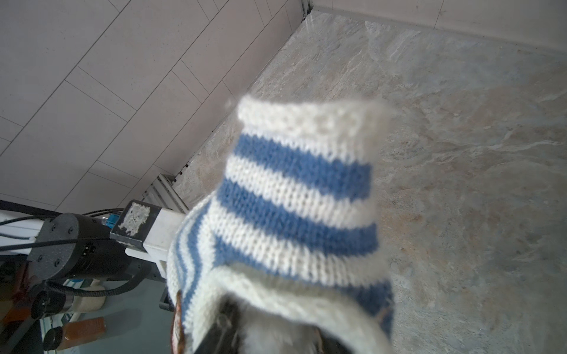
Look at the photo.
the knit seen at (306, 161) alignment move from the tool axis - right 1.1 cm, up 6.8 cm
